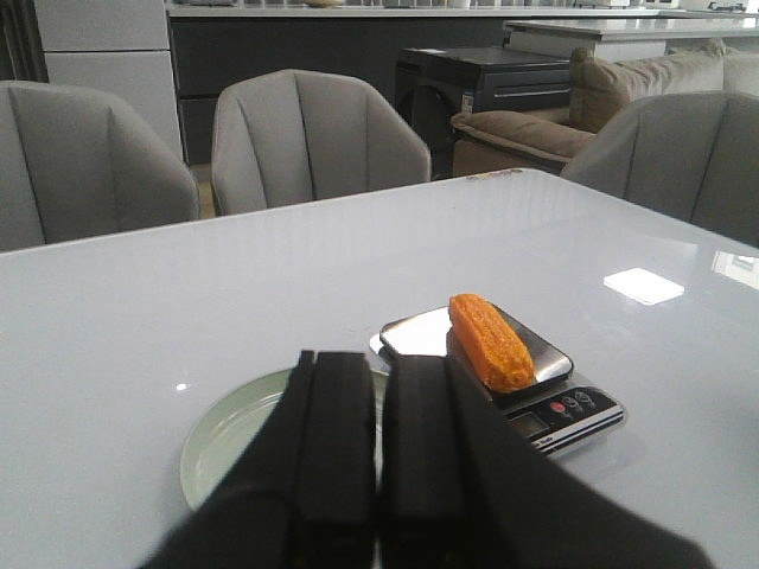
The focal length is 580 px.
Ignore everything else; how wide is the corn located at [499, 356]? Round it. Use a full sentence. From the image, the width of the corn located at [499, 356] is estimated at 4 centimeters.
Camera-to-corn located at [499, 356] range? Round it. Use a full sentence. The distance from the camera to the corn located at [499, 356] is 46 centimeters.
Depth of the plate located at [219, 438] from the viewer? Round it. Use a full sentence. The estimated depth of the plate located at [219, 438] from the camera is 46 centimeters.
